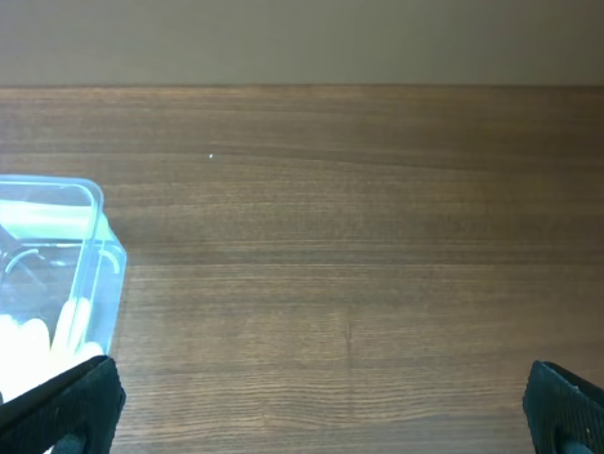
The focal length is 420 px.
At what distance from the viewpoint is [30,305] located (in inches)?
15.11

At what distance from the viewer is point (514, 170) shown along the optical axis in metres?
0.482

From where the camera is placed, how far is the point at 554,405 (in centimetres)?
8.1

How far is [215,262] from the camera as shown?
0.411 m

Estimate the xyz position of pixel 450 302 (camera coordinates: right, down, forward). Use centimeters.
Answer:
(14.6, 7.4, 40.2)

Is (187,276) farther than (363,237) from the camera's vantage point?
No

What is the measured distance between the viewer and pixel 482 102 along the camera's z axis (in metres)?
0.531

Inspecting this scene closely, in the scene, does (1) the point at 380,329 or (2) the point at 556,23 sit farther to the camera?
(2) the point at 556,23

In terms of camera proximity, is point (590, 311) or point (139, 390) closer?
point (139, 390)

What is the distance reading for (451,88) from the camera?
539 millimetres

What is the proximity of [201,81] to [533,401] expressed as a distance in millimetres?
505

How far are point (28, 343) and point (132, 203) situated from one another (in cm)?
15.5

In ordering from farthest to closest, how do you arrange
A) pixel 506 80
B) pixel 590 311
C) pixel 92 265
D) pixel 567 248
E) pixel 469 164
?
pixel 506 80 > pixel 469 164 > pixel 567 248 > pixel 590 311 > pixel 92 265

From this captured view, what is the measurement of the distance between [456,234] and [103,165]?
385 mm

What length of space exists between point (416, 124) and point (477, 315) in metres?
0.240

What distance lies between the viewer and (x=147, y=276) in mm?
401

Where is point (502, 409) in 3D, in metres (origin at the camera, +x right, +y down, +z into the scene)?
(0.178, 0.161, 0.358)

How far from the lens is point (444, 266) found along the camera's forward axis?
420 mm

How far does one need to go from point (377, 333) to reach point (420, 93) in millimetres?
319

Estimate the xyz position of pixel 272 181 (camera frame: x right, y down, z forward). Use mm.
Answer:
(-31, -50, 458)

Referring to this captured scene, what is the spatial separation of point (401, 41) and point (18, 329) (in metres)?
0.477

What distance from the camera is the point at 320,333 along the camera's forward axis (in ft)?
1.256

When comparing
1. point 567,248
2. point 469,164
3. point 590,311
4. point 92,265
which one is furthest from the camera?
point 469,164
